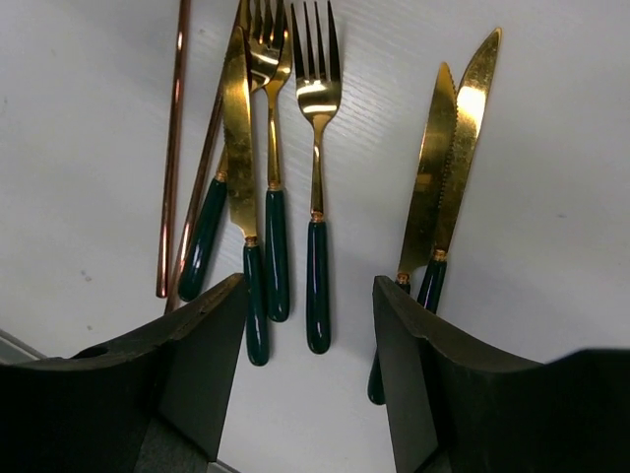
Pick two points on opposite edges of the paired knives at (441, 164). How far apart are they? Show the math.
Real size ≈ 2.4 cm
Edges: (421, 159), (468, 171)
Size in the image = √((468 - 421)² + (171 - 159)²) = 49 px
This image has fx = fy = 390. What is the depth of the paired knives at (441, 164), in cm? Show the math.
Distance = focal length · real size / size in the image = 390 · 2.4 / 49 = 19.1 cm
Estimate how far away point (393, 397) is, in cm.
11.0
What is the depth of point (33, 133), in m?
0.243
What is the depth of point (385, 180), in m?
0.209
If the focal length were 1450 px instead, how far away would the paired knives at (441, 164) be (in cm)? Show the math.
Distance = focal length · real size / size in the image = 1450 · 2.4 / 49 = 71.0 cm
